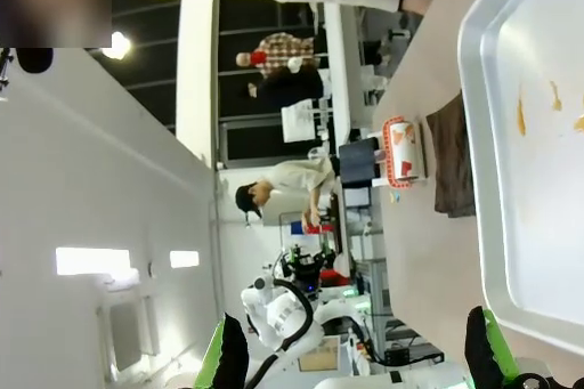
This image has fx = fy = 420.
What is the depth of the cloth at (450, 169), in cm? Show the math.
Real span: about 16.7 cm
Opposite edges: (445, 105), (455, 216)
Span in pixels = sqrt((455 - 445)^2 + (216 - 105)^2) = 111 px
Depth = focal length * real span / span in pixels = 420 * 16.7 / 111 = 63.2 cm
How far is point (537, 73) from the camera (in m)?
0.358
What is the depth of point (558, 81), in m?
0.326
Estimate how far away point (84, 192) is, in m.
2.578
